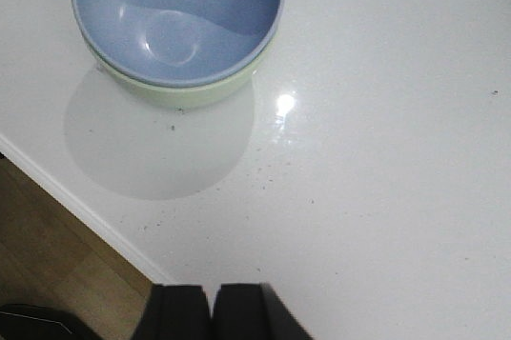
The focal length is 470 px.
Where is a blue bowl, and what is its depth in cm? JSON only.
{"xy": [166, 30], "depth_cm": 35.4}
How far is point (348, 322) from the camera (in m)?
0.30
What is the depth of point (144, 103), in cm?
35.3
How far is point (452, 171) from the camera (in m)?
0.33
